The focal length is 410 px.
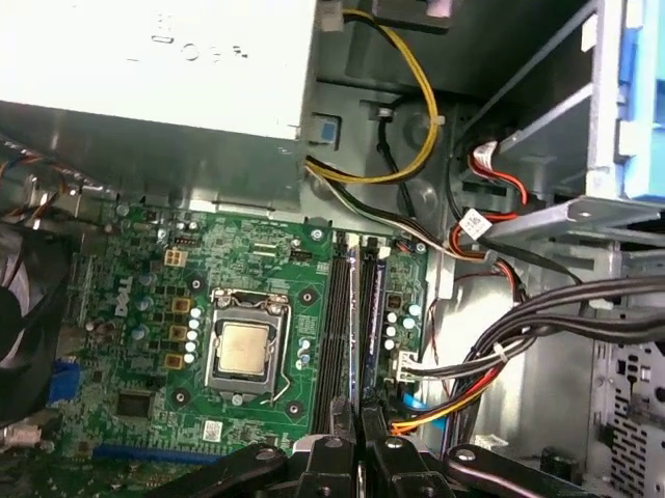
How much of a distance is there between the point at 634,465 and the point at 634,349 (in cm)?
7.7

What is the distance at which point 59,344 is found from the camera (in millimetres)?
259

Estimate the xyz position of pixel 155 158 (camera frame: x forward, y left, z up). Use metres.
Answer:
(0.191, 0.082, 0.045)

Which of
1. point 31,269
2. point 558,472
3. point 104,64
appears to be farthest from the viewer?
point 558,472

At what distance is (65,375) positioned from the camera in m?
0.256

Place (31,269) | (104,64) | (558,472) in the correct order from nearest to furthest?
1. (104,64)
2. (31,269)
3. (558,472)

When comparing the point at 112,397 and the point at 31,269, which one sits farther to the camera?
the point at 112,397

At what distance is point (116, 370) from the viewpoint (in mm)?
269

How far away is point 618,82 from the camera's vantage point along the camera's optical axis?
0.149 m

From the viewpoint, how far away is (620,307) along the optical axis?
302 mm

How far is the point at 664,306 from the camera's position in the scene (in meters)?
0.270

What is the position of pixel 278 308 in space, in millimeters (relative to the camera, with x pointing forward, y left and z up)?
(278, 35, -36)

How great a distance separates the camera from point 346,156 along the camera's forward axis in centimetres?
30.2

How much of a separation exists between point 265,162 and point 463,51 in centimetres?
14.6

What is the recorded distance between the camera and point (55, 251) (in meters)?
0.211

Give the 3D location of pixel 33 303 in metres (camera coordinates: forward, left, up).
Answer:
(0.208, 0.152, -0.025)

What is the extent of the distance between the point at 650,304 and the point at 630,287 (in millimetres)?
107

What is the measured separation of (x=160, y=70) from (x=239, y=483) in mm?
133

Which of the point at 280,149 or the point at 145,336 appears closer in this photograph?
the point at 280,149

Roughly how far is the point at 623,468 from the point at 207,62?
35.8cm

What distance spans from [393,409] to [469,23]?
226mm

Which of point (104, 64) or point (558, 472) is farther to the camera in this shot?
point (558, 472)

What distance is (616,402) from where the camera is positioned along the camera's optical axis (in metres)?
0.297
